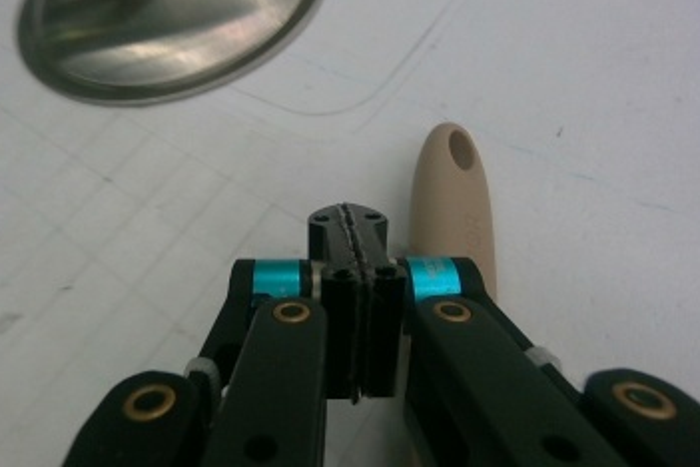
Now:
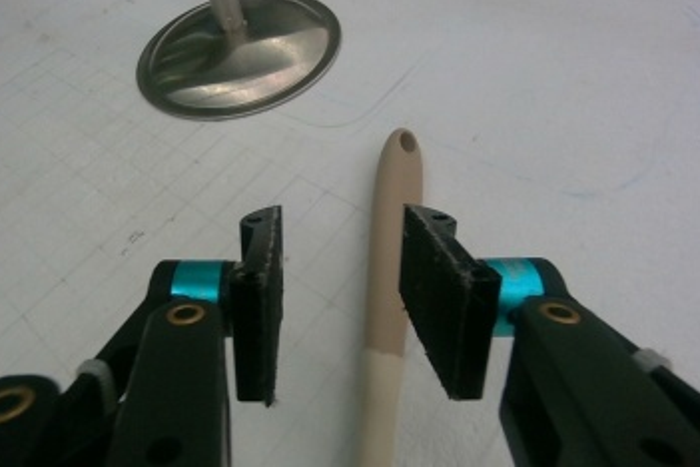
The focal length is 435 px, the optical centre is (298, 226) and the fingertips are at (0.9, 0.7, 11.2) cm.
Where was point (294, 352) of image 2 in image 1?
out of view
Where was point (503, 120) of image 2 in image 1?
[601, 99]
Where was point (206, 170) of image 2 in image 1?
[124, 195]
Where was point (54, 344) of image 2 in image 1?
out of view
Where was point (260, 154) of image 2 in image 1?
[211, 166]
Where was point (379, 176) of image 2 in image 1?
[418, 203]
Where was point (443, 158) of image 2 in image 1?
[511, 166]
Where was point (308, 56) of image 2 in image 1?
out of view
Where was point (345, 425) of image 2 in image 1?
out of view
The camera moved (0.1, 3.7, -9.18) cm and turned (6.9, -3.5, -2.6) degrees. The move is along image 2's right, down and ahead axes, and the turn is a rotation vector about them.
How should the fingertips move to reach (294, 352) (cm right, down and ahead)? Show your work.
Same point in image 1: out of view, so can't triangulate
Estimated depth ≈ 18.0 cm
Right of the camera = (x - centre x) × depth / focal length = (294 - 298) × 18.0 / 435 = -0.2 cm
Down from the camera = (y - centre y) × depth / focal length = (352 - 226) × 18.0 / 435 = 5.2 cm
From the fingertips = (right, down, depth) - fingertips = (-0.2, 5.2, 18.0) - (0.9, 0.7, 11.2) = (-1.1, 4.5, 6.8) cm
Between the fingers? no
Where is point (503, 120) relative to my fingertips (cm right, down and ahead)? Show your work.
Same point in image 1: (601, 99)
Lens distortion: small
With the camera's turn undone = (601, 99) rotated by (-6.9, 3.5, 2.6) degrees = (638, 164)
Disparity in x = 638 - 503 = 135 px
Pixels from centre = 638 - 298 = 340 px
Depth = (focal length × move right - pixels from centre × move ahead) / disparity = (435 × 0.1 - 340 × (-9.18)) / 135 = (43.5 - (-3121.2)) / 135 = 3164.7 / 135 = 23.4 cm
Right of the camera = (x - centre x) × depth / focal length = (503 - 298) × 23.4 / 435 = 11.0 cm
Down from the camera = (y - centre y) × depth / focal length = (120 - 226) × 23.4 / 435 = -5.7 cm
From the fingertips = (right, down, depth) - fingertips = (11.0, -5.7, 23.4) - (0.9, 0.7, 11.2) = (10.1, -6.4, 12.2) cm
Between the fingers? no
